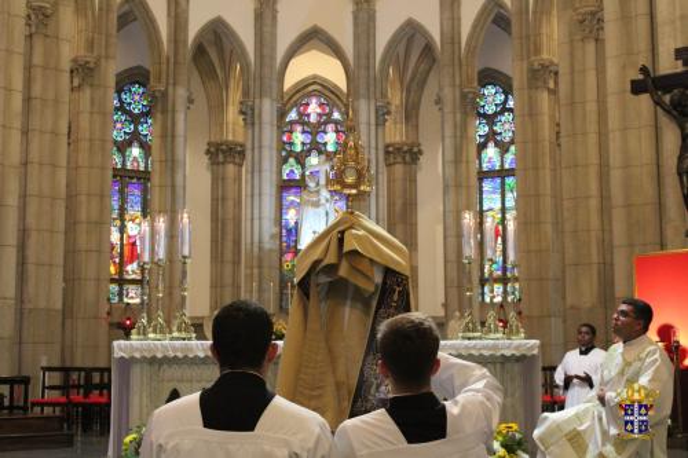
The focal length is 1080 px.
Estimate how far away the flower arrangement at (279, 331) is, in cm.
1030.1
